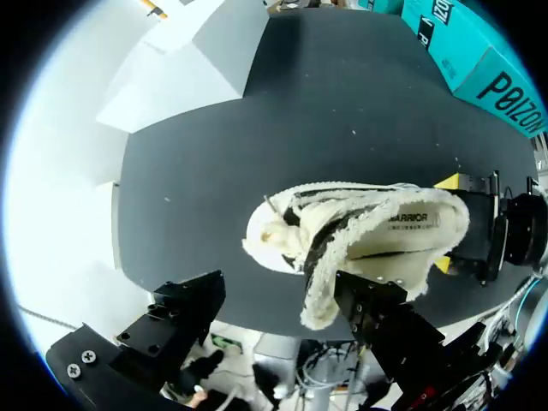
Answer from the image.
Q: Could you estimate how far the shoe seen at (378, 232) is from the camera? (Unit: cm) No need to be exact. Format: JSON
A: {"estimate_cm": 17}
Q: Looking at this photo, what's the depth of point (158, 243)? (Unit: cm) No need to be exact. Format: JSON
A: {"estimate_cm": 29}
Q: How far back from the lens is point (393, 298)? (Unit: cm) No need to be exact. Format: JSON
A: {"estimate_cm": 6}
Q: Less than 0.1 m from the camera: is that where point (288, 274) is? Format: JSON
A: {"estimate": false}
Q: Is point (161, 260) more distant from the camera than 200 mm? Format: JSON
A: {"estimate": true}
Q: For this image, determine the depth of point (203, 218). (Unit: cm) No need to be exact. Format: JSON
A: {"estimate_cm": 26}
